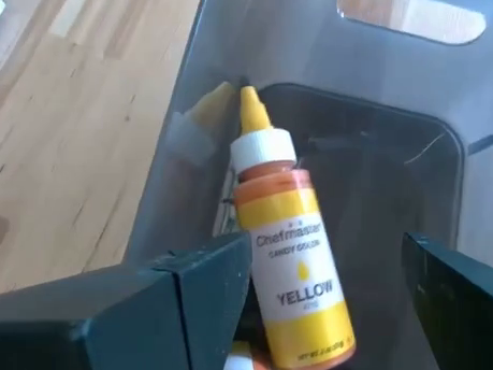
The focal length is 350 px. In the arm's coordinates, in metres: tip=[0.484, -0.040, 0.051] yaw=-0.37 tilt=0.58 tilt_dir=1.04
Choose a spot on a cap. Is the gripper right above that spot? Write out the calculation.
Cap: at (264, 145)
Where the gripper would land: (322, 247)
Offset right in the image ≈ -0.022 m
Offset up in the image ≈ 0.040 m
Image right, in the arm's axes = (cos(yaw), sin(yaw)) = (cos(-0.37), sin(-0.37)) = (0.932, -0.362)
Image up, in the arm's axes = (-sin(yaw), cos(yaw)) = (0.362, 0.932)
Move = offset right · image right + offset up · image up = -0.022 · (0.932, -0.362) + 0.040 · (0.362, 0.932) = (-0.006, 0.045) m
New position = tip + move = (0.484, -0.040) + (-0.006, 0.045) = (0.478, 0.005) m
Distance to move = √((-0.006)² + 0.045²) = 0.045 m
Lined up (within 0.02 m)? 0.045 ≥ 0.02, so no
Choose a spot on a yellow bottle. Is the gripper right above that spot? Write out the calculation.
Yellow bottle: at (309, 335)
Where the gripper would land: (322, 247)
Offset right in the image ≈ -0.005 m
Offset up in the image ≈ -0.030 m
Image right, in the arm's axes = (cos(yaw), sin(yaw)) = (cos(-0.37), sin(-0.37)) = (0.932, -0.362)
Image up, in the arm's axes = (-sin(yaw), cos(yaw)) = (0.362, 0.932)
Move = offset right · image right + offset up · image up = -0.005 · (0.932, -0.362) + (-0.030) · (0.362, 0.932) = (-0.016, -0.026) m
New position = tip + move = (0.484, -0.040) + (-0.016, -0.026) = (0.468, -0.066) m
Distance to move = √((-0.016)² + (-0.026)²) = 0.031 m
Lined up (within 0.02 m)? 0.031 ≥ 0.02, so no
